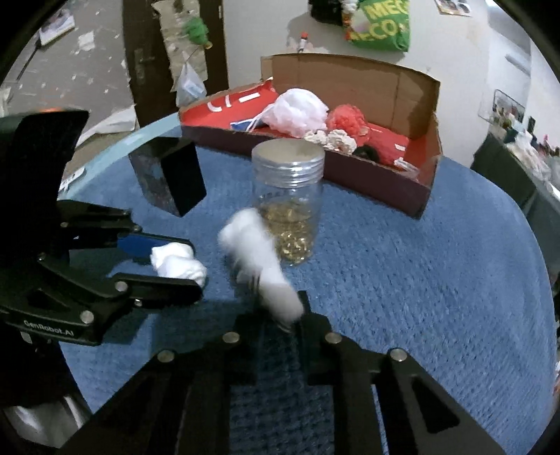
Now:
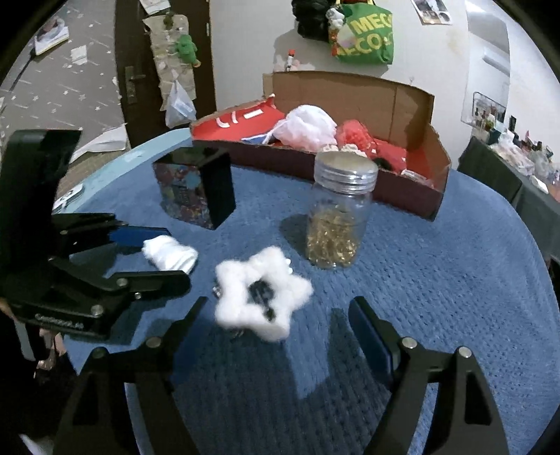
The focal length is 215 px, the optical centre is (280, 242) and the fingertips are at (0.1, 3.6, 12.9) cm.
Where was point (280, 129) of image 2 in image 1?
[268, 113]
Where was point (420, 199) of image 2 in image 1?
[404, 194]
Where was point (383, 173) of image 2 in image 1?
[358, 162]
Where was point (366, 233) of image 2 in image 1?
[330, 228]
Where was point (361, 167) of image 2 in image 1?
[304, 157]
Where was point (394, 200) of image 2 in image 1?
[375, 193]
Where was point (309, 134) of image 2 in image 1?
[295, 119]
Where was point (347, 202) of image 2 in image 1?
[291, 195]
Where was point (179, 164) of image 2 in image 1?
[146, 155]
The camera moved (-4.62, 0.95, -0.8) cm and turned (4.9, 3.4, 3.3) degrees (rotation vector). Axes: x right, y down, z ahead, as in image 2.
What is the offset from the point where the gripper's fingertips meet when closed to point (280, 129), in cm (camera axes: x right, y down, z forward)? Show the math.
Match in image 1: (268, 113)
Lens distortion: too large to triangulate
Estimated depth: about 29.5 cm
Right of the camera: about 0.0 cm
Down from the camera: about -17.3 cm
From the fingertips = (right, down, depth) - fingertips = (0.0, -17.3, 29.5) - (0.1, 3.6, 12.9) = (-0.1, -20.9, 16.6) cm
Between the fingers? no
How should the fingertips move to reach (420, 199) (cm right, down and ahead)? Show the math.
Match in image 1: (404, 194)
Lens distortion: too large to triangulate
Estimated depth: about 18.5 cm
Right of the camera: about 14.6 cm
Down from the camera: about -4.5 cm
From the fingertips = (right, down, depth) - fingertips = (14.6, -4.5, 18.5) - (0.1, 3.6, 12.9) = (14.5, -8.1, 5.6) cm
Between the fingers? no
